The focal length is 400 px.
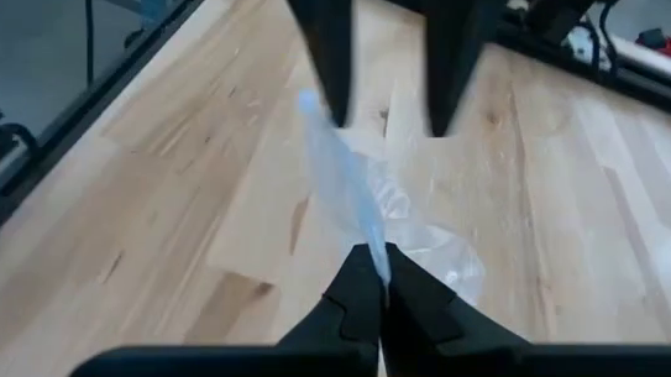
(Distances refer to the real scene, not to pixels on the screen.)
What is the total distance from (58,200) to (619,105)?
1.847 ft

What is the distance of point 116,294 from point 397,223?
0.538 ft

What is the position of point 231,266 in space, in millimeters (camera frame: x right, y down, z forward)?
(-56, 42, 217)

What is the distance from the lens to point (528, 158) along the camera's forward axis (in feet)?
1.173

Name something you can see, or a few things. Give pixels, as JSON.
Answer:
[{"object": "crumpled clear plastic wrapper", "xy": [357, 214]}]

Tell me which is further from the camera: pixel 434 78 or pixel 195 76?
pixel 195 76

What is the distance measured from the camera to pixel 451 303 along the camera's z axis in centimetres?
7.1

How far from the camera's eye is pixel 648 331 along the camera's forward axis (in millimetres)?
271

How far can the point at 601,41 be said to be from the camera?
0.467 meters

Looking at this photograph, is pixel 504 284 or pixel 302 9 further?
pixel 504 284

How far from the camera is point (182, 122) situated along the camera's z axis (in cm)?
26.9

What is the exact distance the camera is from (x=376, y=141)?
31.4 cm

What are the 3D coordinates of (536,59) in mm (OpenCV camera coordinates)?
(244, -156, 487)

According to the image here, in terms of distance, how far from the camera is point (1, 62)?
1222mm

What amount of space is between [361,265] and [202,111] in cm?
22.6

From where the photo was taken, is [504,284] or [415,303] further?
[504,284]

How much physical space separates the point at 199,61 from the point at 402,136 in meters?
0.170

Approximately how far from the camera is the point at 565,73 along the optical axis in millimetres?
488
